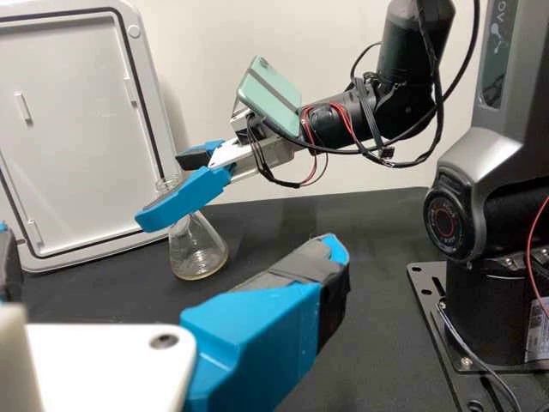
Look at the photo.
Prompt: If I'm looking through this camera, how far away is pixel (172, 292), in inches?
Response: Around 19.5in.

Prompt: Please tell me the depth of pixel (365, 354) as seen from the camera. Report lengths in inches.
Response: Around 13.8in.

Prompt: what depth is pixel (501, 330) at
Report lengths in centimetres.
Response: Around 29.3cm.

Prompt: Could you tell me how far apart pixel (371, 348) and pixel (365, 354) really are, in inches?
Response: Around 0.4in.

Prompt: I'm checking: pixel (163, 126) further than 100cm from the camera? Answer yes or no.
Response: No.

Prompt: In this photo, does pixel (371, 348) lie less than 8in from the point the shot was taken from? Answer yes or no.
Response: No.

